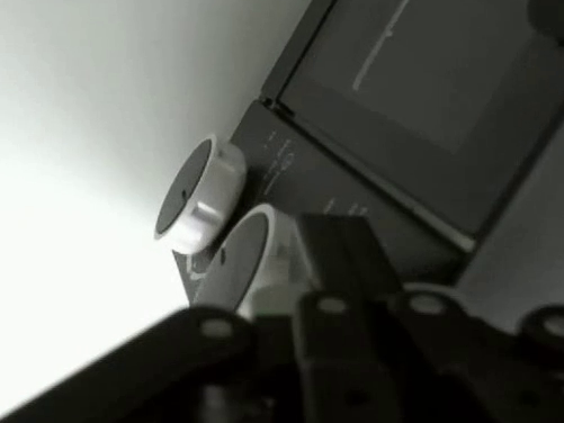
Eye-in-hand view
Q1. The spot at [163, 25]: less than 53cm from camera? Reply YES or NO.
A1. YES

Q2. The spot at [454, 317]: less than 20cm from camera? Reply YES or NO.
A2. YES

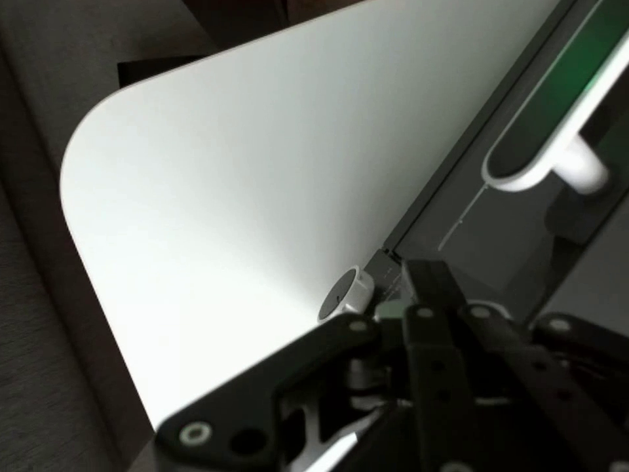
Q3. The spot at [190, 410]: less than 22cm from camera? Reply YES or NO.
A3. YES

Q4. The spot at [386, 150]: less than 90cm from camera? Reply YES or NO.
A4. YES

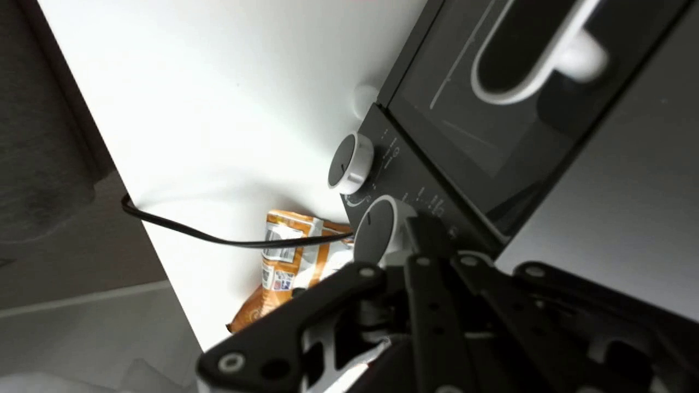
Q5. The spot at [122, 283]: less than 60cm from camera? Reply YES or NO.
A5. NO

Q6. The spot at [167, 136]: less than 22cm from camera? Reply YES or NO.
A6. NO

